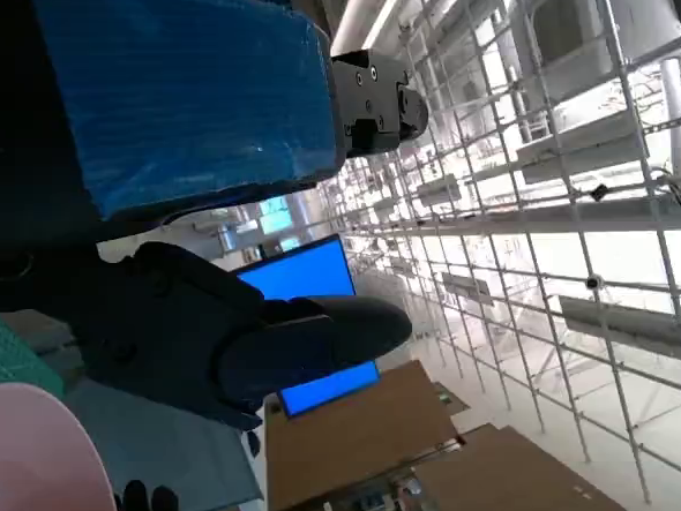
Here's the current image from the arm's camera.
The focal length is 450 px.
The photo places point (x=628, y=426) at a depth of 2.89 m.
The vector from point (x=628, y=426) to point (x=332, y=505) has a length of 2.11 m.
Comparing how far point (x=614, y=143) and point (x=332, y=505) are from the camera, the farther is point (x=332, y=505).
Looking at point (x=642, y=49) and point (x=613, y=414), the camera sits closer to point (x=642, y=49).
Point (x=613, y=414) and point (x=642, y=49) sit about 2.32 m from each other.
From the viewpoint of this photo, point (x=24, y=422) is 0.30 m away.
